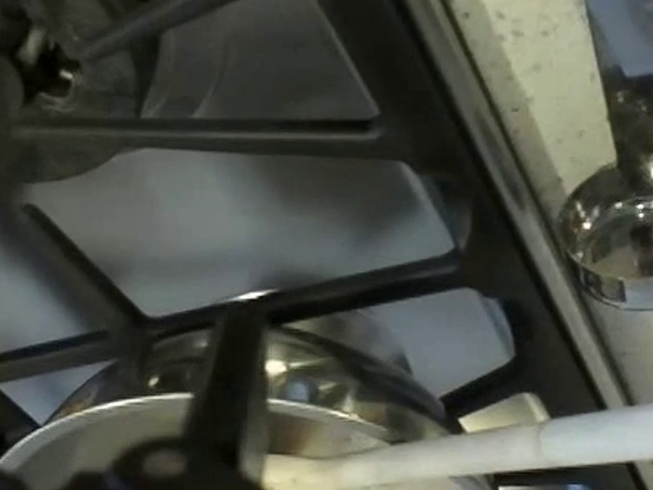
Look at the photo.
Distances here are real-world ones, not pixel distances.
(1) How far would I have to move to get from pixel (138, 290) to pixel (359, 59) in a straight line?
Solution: roughly 234 millimetres
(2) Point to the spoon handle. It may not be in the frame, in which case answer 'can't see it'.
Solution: (562, 440)
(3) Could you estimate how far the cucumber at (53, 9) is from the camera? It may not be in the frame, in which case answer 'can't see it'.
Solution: can't see it
